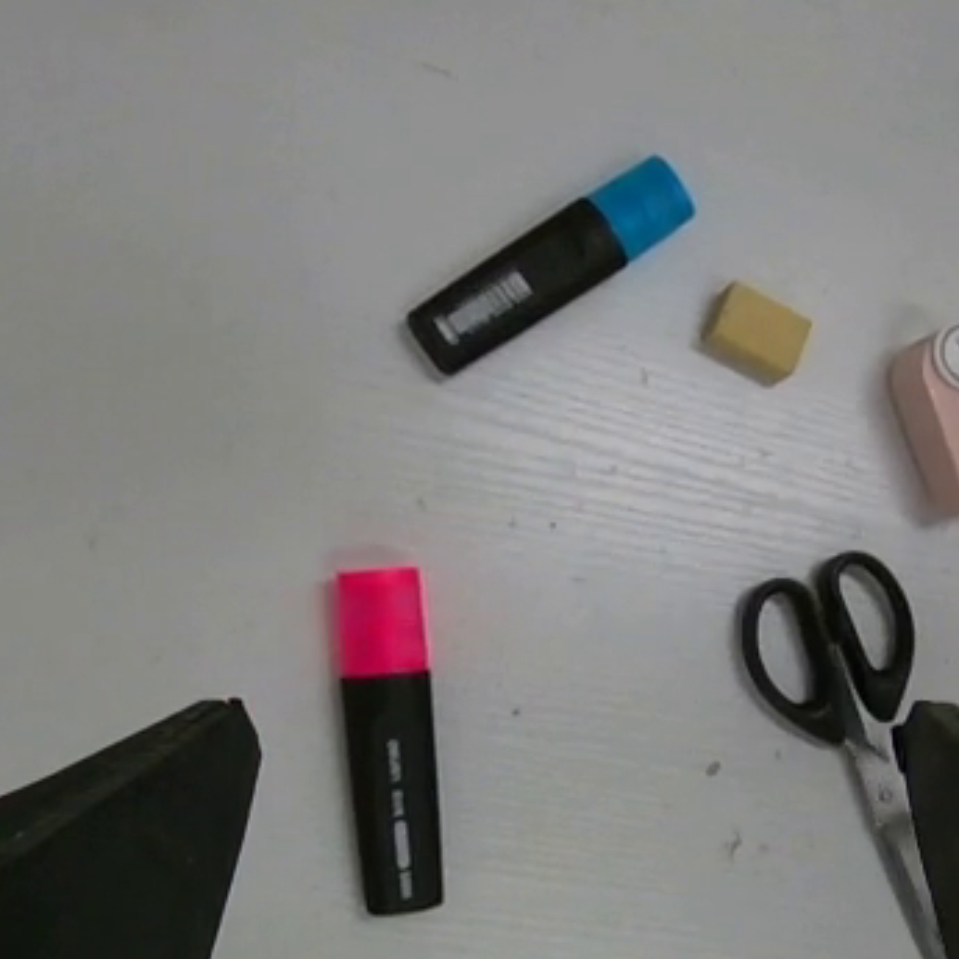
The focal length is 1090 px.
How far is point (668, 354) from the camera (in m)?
0.38
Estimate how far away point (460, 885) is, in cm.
34.1
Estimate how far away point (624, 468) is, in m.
0.37
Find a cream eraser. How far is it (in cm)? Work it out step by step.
Location: (757, 332)
Edge pixels: (711, 312), (798, 356)
Size in the image = √((798 − 711)² + (356 − 312)²) = 97 px
Actual size ≈ 3.4 cm
Depth = focal length × actual size / size in the image = 1090 × 3.4 / 97 = 38.2 cm
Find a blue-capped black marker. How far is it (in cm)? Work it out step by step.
Location: (590, 240)
Edge pixels: (531, 233), (573, 298)
Size in the image = √((573 − 531)² + (298 − 233)²) = 77 px
Actual size ≈ 2.5 cm
Depth = focal length × actual size / size in the image = 1090 × 2.5 / 77 = 35.4 cm
